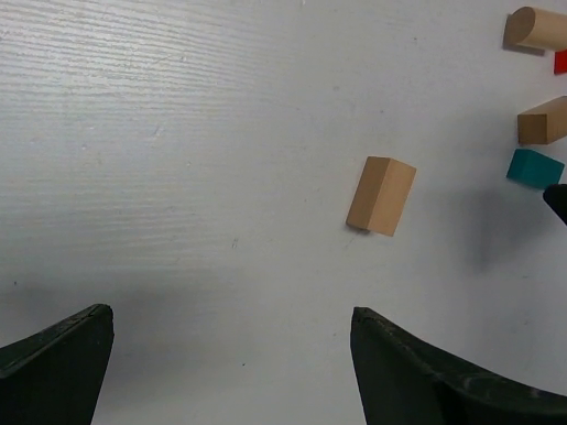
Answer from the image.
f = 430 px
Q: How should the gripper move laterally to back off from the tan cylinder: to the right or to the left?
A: Left
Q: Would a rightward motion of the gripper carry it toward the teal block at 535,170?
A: Yep
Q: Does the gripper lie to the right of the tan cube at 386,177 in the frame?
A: Nope
